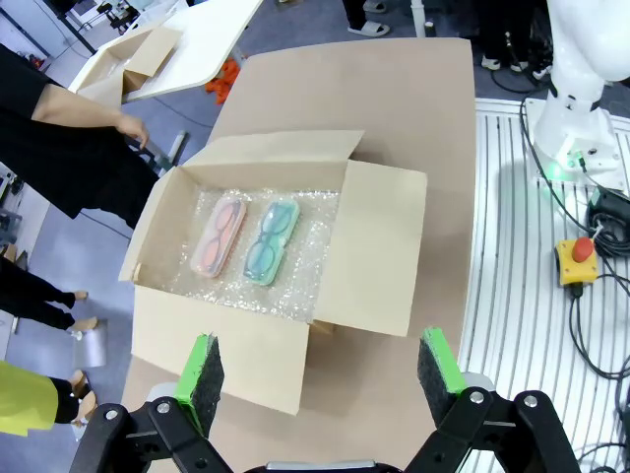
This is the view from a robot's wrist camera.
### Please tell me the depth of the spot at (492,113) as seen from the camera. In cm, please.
roughly 75.9 cm

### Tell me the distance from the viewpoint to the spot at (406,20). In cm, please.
roughly 201.3 cm

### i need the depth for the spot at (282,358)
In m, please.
roughly 0.461 m

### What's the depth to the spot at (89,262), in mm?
roughly 2203 mm

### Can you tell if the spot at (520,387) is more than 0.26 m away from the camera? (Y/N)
Y

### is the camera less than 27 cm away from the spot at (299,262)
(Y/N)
N

